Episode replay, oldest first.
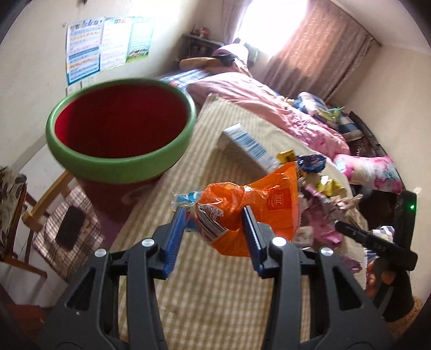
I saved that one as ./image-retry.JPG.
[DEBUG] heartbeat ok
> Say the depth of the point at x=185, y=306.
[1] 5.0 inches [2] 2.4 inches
1
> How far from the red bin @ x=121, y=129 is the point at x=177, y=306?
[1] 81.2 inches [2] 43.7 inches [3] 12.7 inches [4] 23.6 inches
3
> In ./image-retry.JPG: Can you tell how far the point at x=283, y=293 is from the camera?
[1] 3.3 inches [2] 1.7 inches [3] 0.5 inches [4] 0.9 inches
2
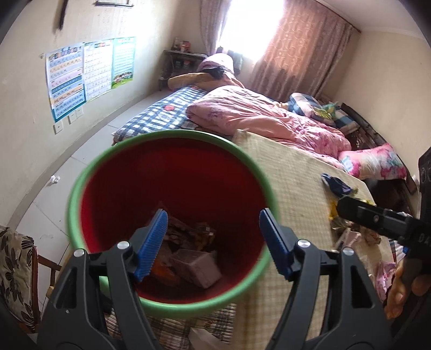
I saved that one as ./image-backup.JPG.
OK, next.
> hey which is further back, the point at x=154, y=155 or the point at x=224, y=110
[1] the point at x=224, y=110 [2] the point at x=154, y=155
1
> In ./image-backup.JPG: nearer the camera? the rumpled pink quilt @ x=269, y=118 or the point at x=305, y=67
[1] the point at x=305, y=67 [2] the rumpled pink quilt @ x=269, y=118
2
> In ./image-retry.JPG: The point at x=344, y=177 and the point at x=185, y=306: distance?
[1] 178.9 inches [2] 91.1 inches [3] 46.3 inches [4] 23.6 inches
4
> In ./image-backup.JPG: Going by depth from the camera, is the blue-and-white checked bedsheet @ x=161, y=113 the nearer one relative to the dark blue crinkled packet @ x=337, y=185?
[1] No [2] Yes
1
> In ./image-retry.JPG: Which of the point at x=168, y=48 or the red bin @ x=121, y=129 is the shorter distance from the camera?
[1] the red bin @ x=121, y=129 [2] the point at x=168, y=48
1
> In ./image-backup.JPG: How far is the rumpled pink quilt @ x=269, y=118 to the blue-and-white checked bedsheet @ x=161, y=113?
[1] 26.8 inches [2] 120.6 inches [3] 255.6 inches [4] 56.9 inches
1
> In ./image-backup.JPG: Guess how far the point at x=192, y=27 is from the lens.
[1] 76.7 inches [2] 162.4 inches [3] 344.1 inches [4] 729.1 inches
1
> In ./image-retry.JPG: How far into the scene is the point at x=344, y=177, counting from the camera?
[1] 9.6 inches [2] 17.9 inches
2
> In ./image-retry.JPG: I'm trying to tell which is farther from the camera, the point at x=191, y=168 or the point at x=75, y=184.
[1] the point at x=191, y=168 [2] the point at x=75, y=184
2
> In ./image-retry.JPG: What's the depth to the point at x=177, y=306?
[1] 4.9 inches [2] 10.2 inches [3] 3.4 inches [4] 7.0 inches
1
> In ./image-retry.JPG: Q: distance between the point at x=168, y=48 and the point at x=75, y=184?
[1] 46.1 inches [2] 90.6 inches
2
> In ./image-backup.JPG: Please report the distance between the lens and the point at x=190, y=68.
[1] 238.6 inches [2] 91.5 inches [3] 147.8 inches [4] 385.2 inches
2
